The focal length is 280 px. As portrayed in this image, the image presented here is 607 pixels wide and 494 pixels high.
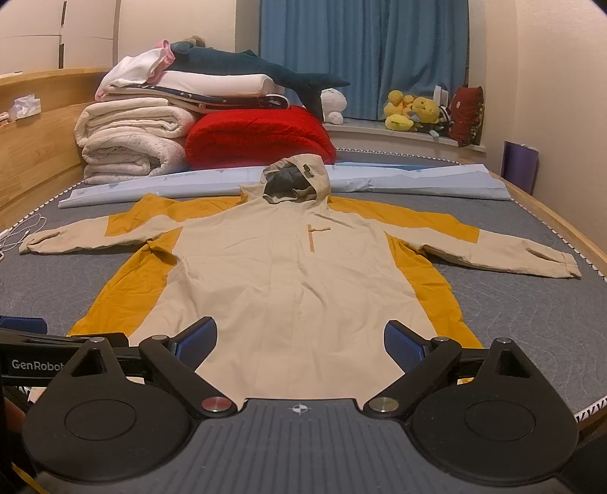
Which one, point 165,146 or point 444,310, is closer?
point 444,310

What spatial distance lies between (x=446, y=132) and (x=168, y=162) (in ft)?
5.087

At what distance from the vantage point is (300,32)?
170.2 centimetres

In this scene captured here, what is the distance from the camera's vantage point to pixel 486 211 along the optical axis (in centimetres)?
80.3

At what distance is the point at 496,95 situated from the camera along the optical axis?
1197 mm

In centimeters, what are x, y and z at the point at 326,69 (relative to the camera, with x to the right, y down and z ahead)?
(18.8, -142.6, 184.5)

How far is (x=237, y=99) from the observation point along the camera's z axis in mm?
1006

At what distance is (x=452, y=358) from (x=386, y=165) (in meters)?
1.232

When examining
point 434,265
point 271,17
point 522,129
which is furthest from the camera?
point 271,17

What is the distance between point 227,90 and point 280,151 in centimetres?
36.1

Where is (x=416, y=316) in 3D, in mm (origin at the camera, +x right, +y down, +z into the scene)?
(168, 91, 382)

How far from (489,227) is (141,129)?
1.338 metres

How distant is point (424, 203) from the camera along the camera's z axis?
2.760 ft

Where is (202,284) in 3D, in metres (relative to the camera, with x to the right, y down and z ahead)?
(-0.154, 0.046, 0.420)

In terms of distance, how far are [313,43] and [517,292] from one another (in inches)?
85.75

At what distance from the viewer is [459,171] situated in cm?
100.6

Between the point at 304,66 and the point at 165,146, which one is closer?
the point at 165,146

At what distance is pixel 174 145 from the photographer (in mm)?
1007

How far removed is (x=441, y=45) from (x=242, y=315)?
250.5 centimetres

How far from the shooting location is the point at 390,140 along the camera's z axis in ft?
4.715

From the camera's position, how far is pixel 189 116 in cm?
102.0

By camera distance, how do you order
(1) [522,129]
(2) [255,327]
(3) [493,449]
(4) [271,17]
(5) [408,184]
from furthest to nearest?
(4) [271,17] > (1) [522,129] > (5) [408,184] > (2) [255,327] > (3) [493,449]

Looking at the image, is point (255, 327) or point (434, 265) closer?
point (255, 327)
